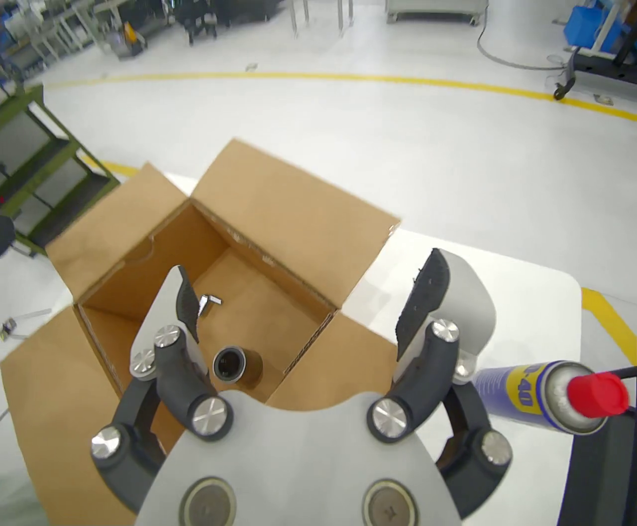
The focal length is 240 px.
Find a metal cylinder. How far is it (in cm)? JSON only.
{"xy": [235, 364], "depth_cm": 34.7}
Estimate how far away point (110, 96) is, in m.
2.605
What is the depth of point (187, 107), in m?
2.170
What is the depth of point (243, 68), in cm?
242.3
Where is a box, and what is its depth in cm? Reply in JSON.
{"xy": [264, 236], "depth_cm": 30.6}
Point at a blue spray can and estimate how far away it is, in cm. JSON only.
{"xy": [554, 391], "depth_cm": 18.7}
